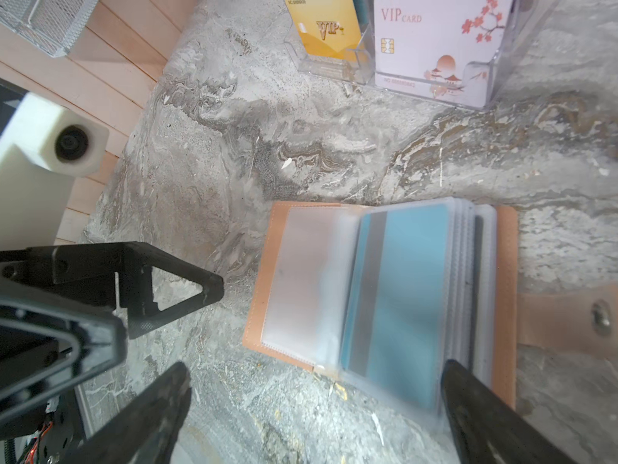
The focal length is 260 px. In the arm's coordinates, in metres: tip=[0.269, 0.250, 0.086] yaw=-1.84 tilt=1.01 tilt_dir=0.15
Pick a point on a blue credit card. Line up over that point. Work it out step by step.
Blue credit card: at (410, 301)
Where the gripper would land: (364, 367)
Error right in the image ≈ 0.029 m
Error up in the image ≈ 0.028 m
Image right, in the arm's axes = (cos(yaw), sin(yaw)) = (cos(-1.84), sin(-1.84)) = (-0.266, -0.964)
Image up, in the arm's axes = (-sin(yaw), cos(yaw)) = (0.964, -0.266)
Move = error right × image right + error up × image up = 0.029 × (-0.266, -0.964) + 0.028 × (0.964, -0.266) = (0.019, -0.035) m
New position = tip + move = (0.269, 0.250) + (0.019, -0.035) = (0.288, 0.215) m
Distance to move = √(0.019² + (-0.035)²) = 0.040 m
Lined up to begin with (within 0.02 m)? 0.040 ≥ 0.02, so no
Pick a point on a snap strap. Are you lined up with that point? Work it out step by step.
Snap strap: at (570, 317)
Where the gripper would land: (364, 367)
Error right in the image ≈ 0.088 m
Error up in the image ≈ 0.018 m
Image right, in the arm's axes = (cos(yaw), sin(yaw)) = (cos(-1.84), sin(-1.84)) = (-0.266, -0.964)
Image up, in the arm's axes = (-sin(yaw), cos(yaw)) = (0.964, -0.266)
Move = error right × image right + error up × image up = 0.088 × (-0.266, -0.964) + 0.018 × (0.964, -0.266) = (-0.006, -0.090) m
New position = tip + move = (0.269, 0.250) + (-0.006, -0.090) = (0.263, 0.160) m
Distance to move = √((-0.006)² + (-0.090)²) = 0.090 m
Lined up (within 0.02 m)? 0.090 ≥ 0.02, so no
